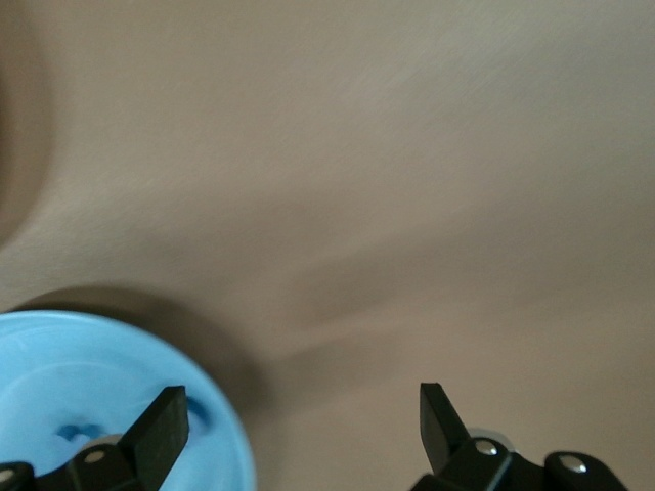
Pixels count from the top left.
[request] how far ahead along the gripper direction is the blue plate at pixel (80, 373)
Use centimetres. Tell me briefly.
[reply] 5.6 cm from the fingertips.
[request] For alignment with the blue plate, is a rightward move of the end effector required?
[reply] Nope
